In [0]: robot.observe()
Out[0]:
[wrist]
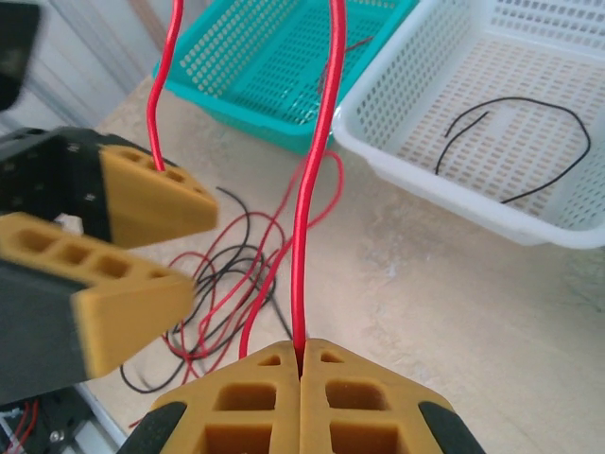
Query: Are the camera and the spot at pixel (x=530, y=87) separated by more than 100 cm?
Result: no
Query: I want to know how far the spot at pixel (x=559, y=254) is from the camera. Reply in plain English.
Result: In this image, the depth of the spot at pixel (x=559, y=254) is roughly 37.5 cm.
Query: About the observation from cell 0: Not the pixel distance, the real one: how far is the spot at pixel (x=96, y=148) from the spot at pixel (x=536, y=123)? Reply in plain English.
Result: The direct distance between the spot at pixel (x=96, y=148) and the spot at pixel (x=536, y=123) works out to 46.5 cm.
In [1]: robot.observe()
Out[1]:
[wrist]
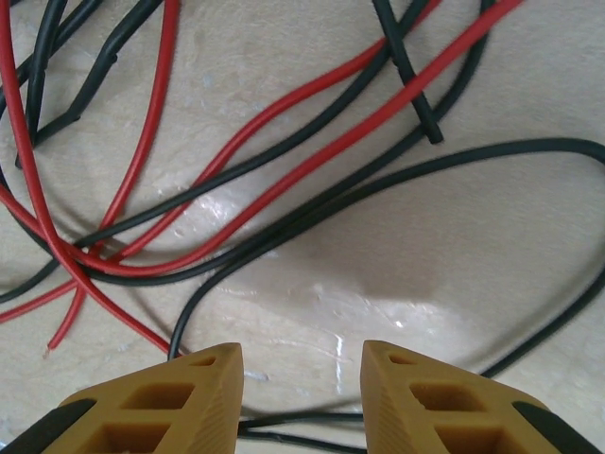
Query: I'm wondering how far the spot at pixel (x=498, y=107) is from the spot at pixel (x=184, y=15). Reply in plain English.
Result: The spot at pixel (x=184, y=15) and the spot at pixel (x=498, y=107) are 8.1 cm apart.
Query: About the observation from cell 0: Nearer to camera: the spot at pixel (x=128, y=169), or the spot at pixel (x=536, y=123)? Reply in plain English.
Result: Of the spot at pixel (x=128, y=169) and the spot at pixel (x=536, y=123), the one in front from the camera's view is the spot at pixel (x=128, y=169).
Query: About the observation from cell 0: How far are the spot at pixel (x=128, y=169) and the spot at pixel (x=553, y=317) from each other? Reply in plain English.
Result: The 3D distance between the spot at pixel (x=128, y=169) and the spot at pixel (x=553, y=317) comes to 38.5 cm.
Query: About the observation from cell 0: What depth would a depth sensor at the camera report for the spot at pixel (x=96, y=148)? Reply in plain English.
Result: The distance from the camera to the spot at pixel (x=96, y=148) comes out to 18.0 cm.
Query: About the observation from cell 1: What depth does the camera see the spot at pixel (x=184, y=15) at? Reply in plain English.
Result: The distance from the camera to the spot at pixel (x=184, y=15) comes out to 9.4 cm.
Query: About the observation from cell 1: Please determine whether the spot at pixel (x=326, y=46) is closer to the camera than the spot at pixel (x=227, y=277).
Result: yes
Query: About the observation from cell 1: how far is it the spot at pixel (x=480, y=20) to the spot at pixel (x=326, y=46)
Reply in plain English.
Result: The Euclidean distance from the spot at pixel (x=480, y=20) to the spot at pixel (x=326, y=46) measures 3.5 cm.
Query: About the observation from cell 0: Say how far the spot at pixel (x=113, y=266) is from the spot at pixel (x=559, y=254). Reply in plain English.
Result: As the crow flies, the spot at pixel (x=113, y=266) to the spot at pixel (x=559, y=254) is 41.1 cm.
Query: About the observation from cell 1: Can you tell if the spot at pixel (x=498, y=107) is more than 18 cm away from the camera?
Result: no
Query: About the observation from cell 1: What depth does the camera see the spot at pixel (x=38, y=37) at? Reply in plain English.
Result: The distance from the camera to the spot at pixel (x=38, y=37) is 9.6 cm.
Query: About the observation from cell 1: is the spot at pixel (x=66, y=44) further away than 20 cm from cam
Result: no
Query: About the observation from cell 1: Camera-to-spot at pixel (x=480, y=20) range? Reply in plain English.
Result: Seen from the camera, the spot at pixel (x=480, y=20) lies at a depth of 8.1 cm.
